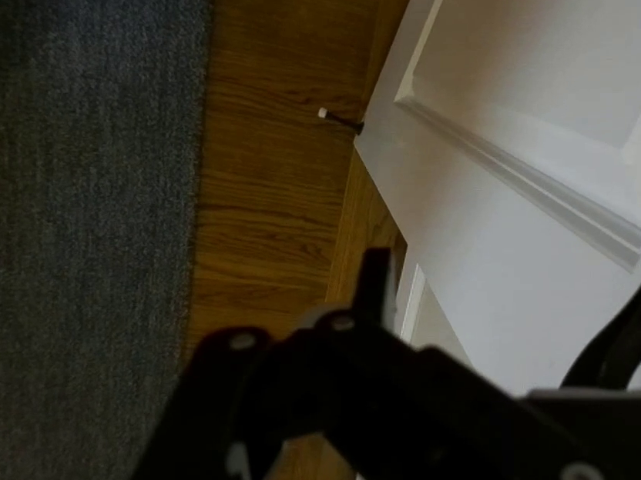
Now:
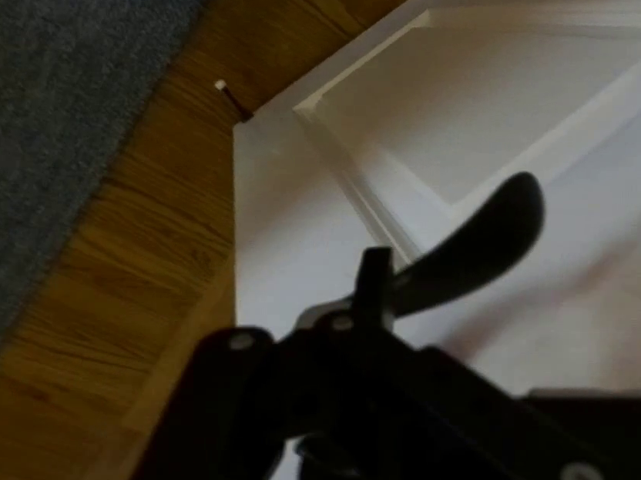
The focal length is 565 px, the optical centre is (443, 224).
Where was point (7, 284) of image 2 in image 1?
[159, 327]
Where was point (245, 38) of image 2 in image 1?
[262, 18]
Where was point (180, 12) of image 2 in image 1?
[194, 19]
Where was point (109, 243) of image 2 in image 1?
[226, 263]
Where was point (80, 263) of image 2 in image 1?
[210, 289]
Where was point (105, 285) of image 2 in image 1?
[239, 302]
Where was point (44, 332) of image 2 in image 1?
hidden
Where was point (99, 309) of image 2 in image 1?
[243, 325]
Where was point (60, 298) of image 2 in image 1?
[207, 326]
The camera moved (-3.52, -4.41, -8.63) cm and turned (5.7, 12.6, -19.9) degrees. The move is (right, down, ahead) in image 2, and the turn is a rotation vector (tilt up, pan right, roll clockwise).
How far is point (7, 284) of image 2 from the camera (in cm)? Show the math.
Same point in image 1: (159, 327)
Lens distortion: small
With the camera's turn undone = (159, 327) rotated by (-5.7, -12.6, 19.9) degrees = (-57, 260)
Shift in x = -57 − 7 = -64 px
Pixels from centre = -57 − 443 = -500 px
Depth = (focal length × move right − pixels from centre × move ahead) / shift = (565 × (-3.52) − (-500) × (-8.63)) / (-64) = (-1988.8 − 4315) / (-64) = -6303.8 / (-64) = 98.5 cm
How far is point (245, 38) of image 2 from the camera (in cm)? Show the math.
Same point in image 1: (262, 18)
Lens distortion: small
With the camera's turn undone = (262, 18) rotated by (-5.7, -12.6, 19.9) degrees = (204, -8)
Shift in y = -8 − 38 = -46 px
Pixels from centre = -8 − 224 = -232 px
Depth = (focal length × move down − pixels from centre × move ahead) / shift = (565 × (-4.41) − (-232) × (-8.63)) / (-46) = (-2491.65 − 2002.16) / (-46) = -4493.81 / (-46) = 97.7 cm
